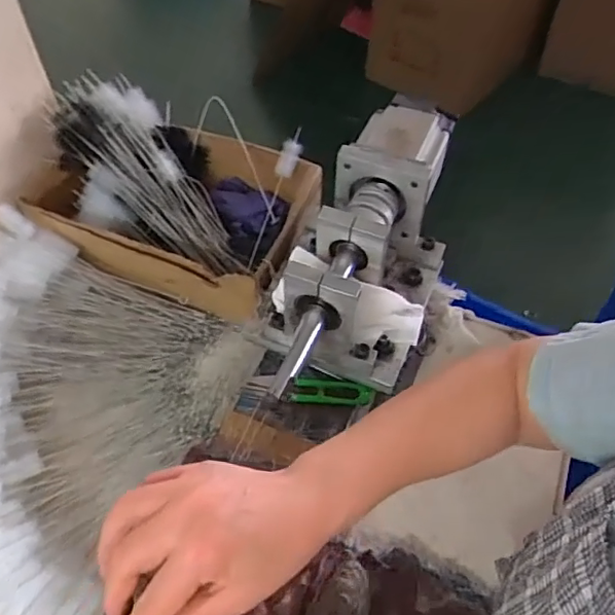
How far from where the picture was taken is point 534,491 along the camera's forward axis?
1.723ft

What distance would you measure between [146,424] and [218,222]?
0.235m

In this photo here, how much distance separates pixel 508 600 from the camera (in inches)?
13.27

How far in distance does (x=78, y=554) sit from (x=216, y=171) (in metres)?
0.454

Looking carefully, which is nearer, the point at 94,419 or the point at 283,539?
the point at 283,539

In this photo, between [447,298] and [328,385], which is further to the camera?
[447,298]

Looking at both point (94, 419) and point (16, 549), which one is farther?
point (94, 419)

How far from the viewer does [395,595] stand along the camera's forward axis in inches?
18.47

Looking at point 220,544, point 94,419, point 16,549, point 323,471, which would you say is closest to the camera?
point 220,544

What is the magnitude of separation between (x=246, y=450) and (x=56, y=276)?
268mm

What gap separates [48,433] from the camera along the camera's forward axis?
0.532 m

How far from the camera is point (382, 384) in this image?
51.7 centimetres

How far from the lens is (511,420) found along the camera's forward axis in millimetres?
421

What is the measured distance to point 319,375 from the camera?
55.0 cm

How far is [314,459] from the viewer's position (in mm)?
359

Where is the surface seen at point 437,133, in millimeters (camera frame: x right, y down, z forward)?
(126, -169, 572)

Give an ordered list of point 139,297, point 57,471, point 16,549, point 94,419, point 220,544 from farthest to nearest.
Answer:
point 139,297, point 94,419, point 57,471, point 16,549, point 220,544

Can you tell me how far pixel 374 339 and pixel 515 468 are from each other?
0.177 metres

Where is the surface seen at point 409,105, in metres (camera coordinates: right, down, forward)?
(0.102, -0.202, 0.587)

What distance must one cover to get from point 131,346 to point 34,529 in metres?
0.192

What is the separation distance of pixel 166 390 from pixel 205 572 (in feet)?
0.998

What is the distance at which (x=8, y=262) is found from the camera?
57.5 cm

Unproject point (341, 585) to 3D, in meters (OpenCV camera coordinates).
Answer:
(0.027, 0.214, 0.454)
